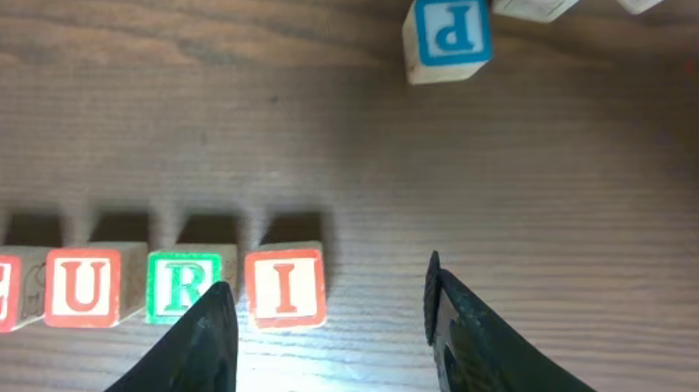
lateral gap from the jaws to the red-bordered cube at (283, 267) (cm)	1.5 to the left
tool tip to the green-edged wooden cube at (187, 267) (cm)	10.1
TCP approach offset of the red-bordered cube at (283, 267) (cm)	7.2
